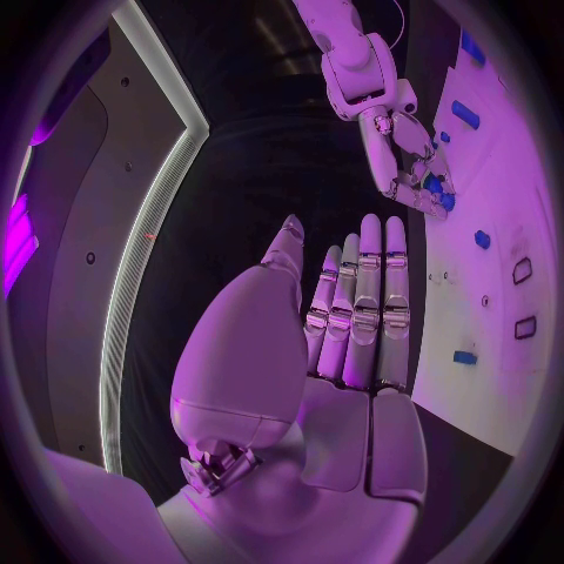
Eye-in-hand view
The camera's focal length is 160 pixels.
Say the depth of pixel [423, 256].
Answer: Around 23.2 centimetres.
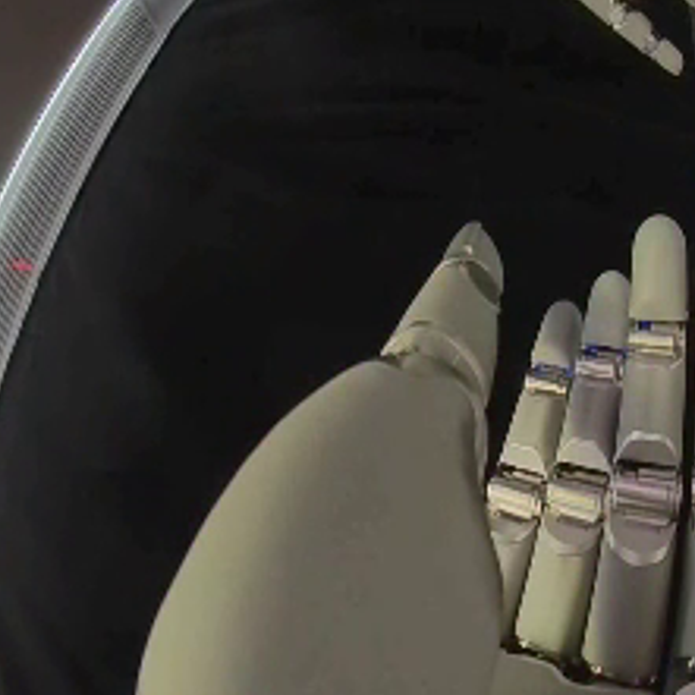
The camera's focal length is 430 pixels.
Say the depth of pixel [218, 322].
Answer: Around 74.4 centimetres.
